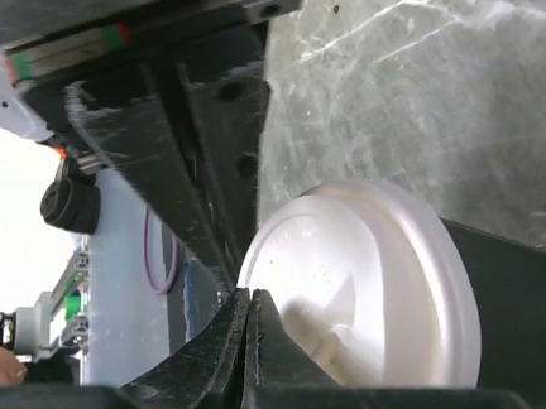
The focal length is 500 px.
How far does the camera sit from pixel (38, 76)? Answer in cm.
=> 12.1 cm.
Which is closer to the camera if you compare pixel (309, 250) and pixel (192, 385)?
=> Pixel (192, 385).
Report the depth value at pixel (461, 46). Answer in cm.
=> 25.5 cm.
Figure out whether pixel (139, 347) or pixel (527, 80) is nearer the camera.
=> Pixel (527, 80).
